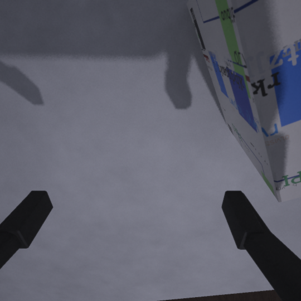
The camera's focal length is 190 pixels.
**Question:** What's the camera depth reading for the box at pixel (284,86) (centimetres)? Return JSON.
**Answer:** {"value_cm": 4.9}

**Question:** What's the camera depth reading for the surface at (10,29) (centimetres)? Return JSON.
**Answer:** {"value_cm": 11.2}

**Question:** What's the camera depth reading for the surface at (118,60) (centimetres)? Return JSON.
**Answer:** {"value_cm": 11.7}

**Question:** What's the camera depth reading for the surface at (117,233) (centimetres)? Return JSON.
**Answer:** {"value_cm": 21.0}

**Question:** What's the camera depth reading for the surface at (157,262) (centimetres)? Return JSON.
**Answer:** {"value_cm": 23.6}

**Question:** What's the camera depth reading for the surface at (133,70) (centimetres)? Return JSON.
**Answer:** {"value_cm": 11.9}

